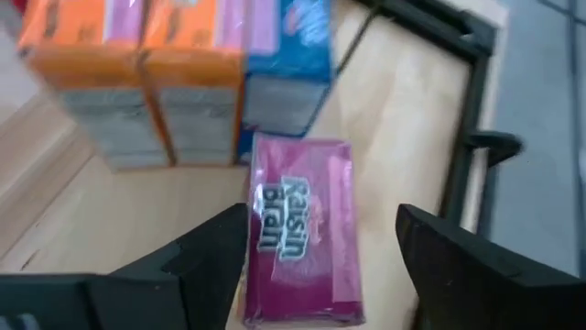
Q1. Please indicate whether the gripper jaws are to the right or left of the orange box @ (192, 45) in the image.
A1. right

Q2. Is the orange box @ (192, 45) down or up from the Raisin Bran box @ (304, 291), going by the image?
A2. up

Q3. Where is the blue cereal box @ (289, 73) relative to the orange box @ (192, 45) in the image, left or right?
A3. right

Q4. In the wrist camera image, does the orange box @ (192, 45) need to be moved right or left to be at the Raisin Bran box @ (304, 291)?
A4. right

